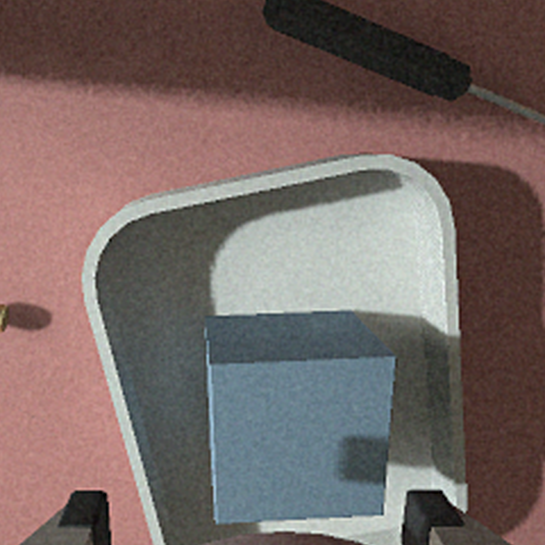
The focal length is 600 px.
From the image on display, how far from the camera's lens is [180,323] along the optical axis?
0.805ft

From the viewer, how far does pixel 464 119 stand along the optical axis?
0.249 meters

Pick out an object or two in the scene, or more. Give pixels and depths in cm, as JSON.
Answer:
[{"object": "screwdriver", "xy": [403, 60], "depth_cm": 22.9}, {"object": "block", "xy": [298, 416], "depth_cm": 19.5}, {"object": "tray", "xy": [278, 269], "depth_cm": 24.7}]

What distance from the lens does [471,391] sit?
272mm

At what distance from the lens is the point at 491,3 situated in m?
0.243

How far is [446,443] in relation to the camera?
0.823 feet

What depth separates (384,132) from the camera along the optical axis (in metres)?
0.246

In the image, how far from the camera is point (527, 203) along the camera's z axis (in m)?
0.258

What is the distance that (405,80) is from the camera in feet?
0.769
